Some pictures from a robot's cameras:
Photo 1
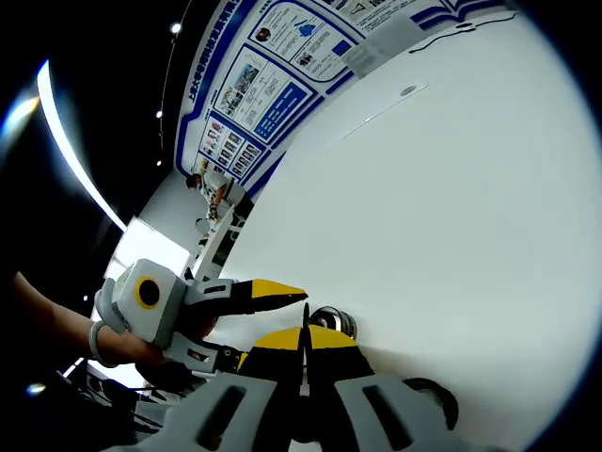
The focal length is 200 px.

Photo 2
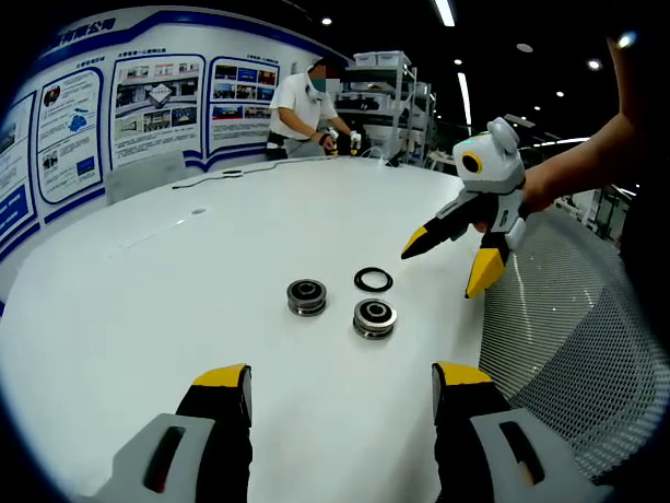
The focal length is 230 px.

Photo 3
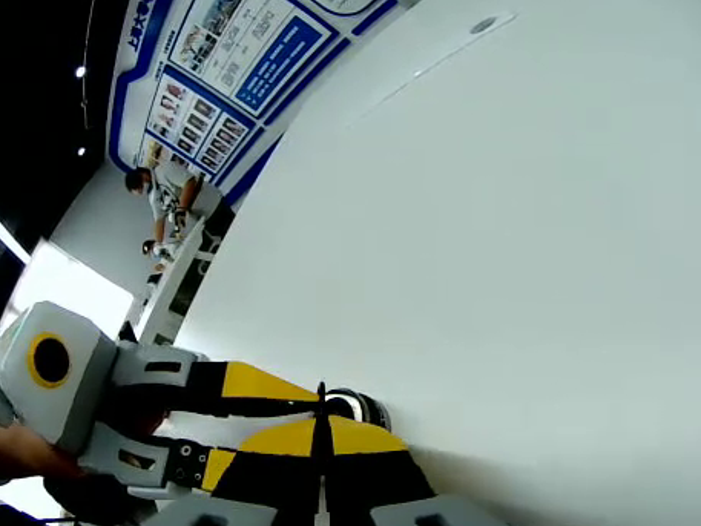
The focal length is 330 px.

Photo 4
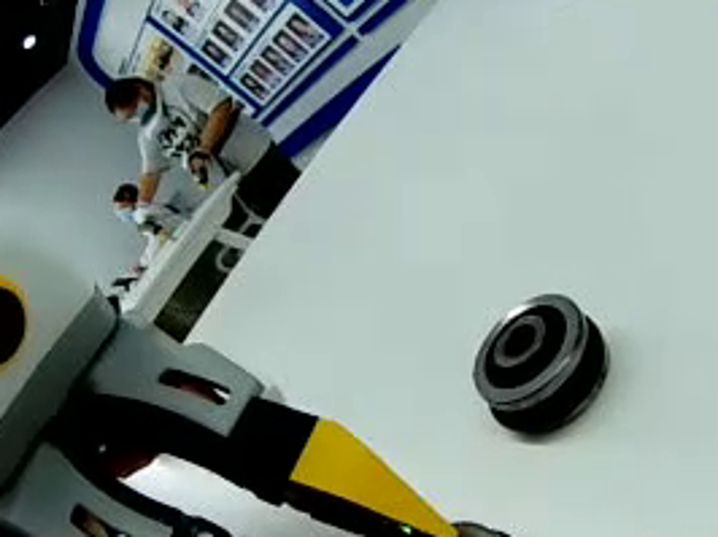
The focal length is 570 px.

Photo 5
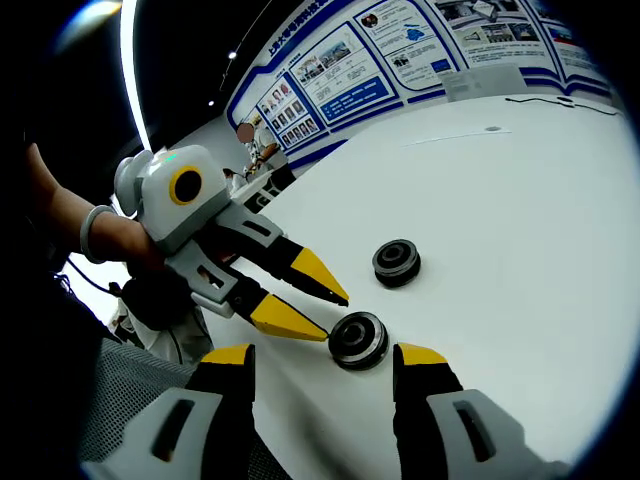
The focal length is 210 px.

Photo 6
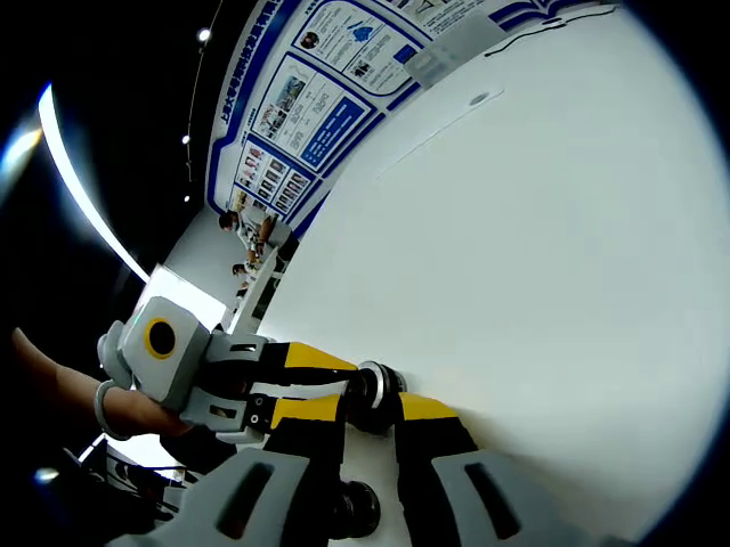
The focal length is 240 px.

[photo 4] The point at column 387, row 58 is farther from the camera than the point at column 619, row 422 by 2.757 metres.
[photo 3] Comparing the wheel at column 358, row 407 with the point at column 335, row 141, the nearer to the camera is the wheel at column 358, row 407.
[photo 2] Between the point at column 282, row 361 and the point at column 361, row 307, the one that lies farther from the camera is the point at column 361, row 307.
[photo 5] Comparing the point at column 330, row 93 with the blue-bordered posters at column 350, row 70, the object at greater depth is the point at column 330, row 93.
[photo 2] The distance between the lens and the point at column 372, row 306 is 0.221 metres.
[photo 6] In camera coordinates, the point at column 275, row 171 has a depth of 2.781 metres.
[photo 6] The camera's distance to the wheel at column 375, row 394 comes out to 0.124 metres.
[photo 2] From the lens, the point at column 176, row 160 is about 0.879 metres away.
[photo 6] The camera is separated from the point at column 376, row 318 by 0.199 metres.
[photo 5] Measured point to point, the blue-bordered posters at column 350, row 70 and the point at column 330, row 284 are 2.580 metres apart.
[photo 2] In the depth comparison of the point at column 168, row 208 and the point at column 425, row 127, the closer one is the point at column 168, row 208.
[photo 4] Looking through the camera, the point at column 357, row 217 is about 0.471 metres away.
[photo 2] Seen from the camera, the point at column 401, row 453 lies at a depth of 0.109 metres.
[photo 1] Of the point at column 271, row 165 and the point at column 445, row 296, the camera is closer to the point at column 445, row 296.
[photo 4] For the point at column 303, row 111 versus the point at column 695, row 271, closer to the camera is the point at column 695, row 271.
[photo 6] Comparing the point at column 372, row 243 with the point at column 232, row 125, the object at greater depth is the point at column 232, row 125.
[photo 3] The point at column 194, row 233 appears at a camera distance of 2.013 metres.
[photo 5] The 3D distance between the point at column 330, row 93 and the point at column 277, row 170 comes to 1.222 metres.
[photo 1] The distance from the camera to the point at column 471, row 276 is 0.087 metres.
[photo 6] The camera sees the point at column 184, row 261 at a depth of 3.605 metres.
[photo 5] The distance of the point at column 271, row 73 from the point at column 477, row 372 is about 3.588 metres.
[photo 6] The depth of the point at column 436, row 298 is 0.156 metres.
